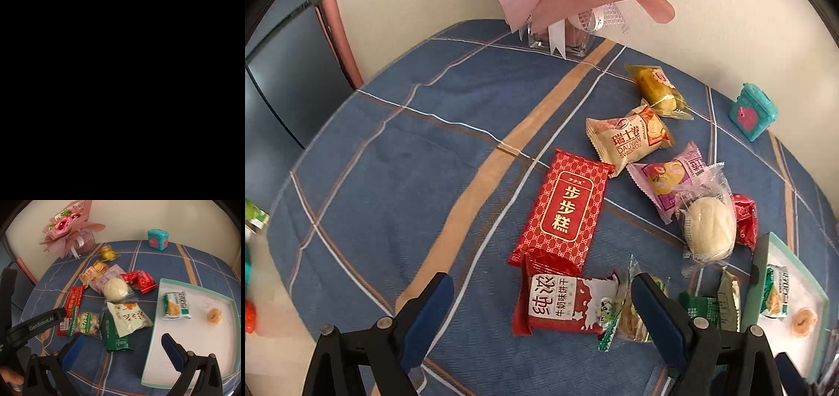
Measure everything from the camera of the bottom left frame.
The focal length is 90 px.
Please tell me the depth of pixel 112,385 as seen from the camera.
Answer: About 13 centimetres from the camera.
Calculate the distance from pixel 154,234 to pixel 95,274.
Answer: Around 28 centimetres.
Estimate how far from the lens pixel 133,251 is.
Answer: About 33 centimetres from the camera.
